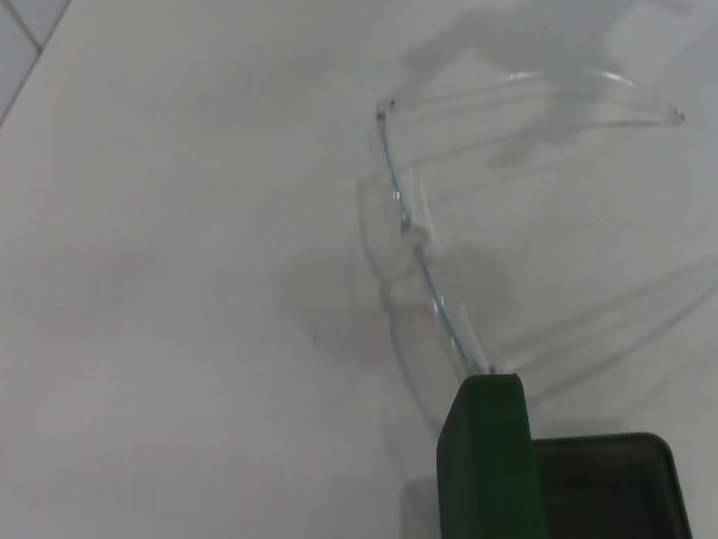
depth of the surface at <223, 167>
approx. 16 in
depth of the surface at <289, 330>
approx. 13 in
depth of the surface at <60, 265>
approx. 15 in
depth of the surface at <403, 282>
approx. 13 in
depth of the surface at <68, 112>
approx. 17 in
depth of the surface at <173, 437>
approx. 13 in
